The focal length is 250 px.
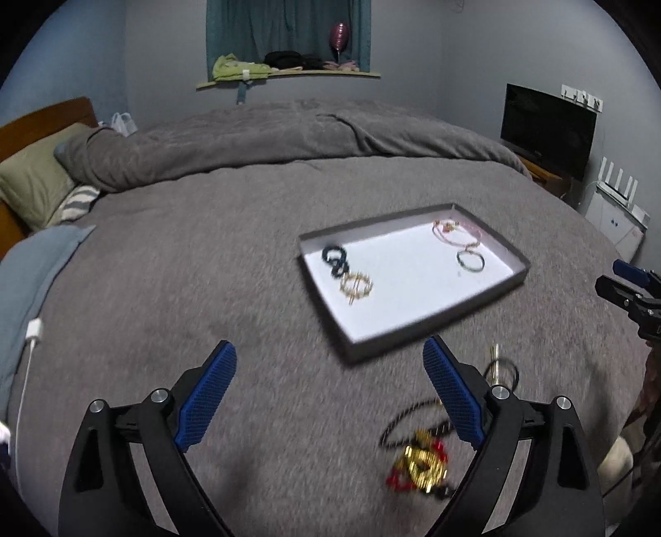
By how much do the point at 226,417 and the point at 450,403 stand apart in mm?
192

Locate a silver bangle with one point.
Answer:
(470, 261)

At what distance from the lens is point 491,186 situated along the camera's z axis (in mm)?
583

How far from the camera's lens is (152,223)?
0.45 meters

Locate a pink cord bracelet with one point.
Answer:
[457, 231]

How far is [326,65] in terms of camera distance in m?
1.89

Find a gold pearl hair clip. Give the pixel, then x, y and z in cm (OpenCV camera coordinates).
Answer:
(356, 286), at (3.3, 1.7, 31.5)

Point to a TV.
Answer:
(545,128)

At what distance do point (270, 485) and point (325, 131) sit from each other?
0.81m

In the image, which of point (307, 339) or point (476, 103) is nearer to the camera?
point (307, 339)

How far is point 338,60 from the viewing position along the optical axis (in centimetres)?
200.3

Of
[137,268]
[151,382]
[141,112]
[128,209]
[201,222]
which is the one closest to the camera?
[151,382]

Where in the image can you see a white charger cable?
(34, 330)

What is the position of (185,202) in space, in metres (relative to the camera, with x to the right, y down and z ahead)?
(-0.346, -0.169, 0.519)

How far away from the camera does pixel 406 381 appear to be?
0.21 meters

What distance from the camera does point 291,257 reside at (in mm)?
361

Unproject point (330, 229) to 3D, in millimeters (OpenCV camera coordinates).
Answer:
(0, -63, 361)

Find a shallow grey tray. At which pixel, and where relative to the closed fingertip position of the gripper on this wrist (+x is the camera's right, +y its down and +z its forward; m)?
(413, 282), offset (0.107, -0.022, 0.185)

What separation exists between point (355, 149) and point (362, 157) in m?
0.03

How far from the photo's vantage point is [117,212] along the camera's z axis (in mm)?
511

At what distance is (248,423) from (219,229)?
339 millimetres

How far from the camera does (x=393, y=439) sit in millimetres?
171

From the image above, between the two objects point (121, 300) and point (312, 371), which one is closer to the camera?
point (312, 371)
